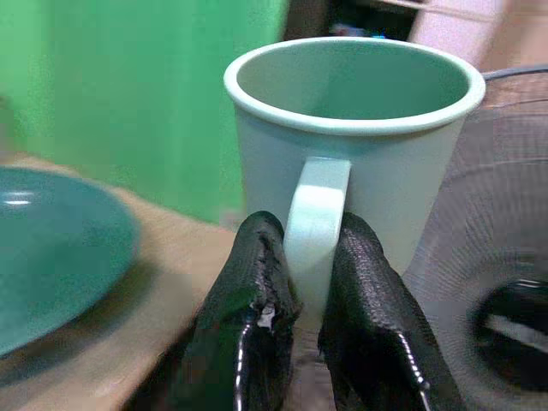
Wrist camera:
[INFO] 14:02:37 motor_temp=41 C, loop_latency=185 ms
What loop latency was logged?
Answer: The logged loop latency was 185 ms.
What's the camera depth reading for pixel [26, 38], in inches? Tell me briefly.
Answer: The estimated depth of pixel [26, 38] from the camera is 14.3 inches.
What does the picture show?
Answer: A black two-fingered gripper is at the handle of a pale green mug, with a teal plate to the left and a green panel behind.
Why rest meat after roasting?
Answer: Resting lets the juices redistribute, so the meat stays moist when it's cut.
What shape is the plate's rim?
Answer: Round
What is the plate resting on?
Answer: A light tan surface
